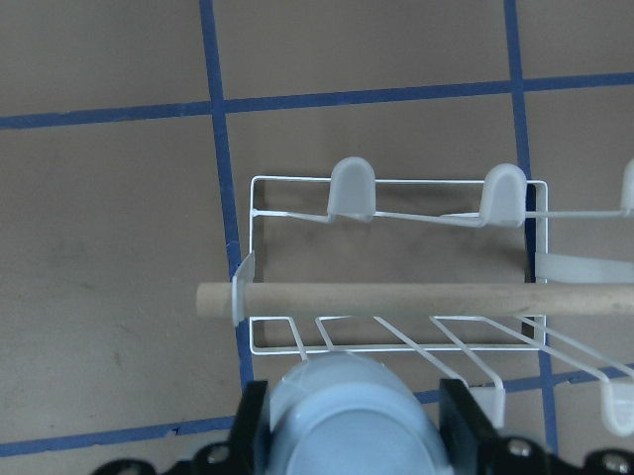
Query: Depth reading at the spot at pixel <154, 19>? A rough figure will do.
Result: It's 342 mm away.
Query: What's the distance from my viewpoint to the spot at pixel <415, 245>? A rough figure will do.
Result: About 361 mm from the camera.
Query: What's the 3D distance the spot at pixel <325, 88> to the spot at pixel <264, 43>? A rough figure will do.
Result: About 57 mm, straight-line.
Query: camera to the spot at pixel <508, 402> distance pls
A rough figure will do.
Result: That's 370 mm.
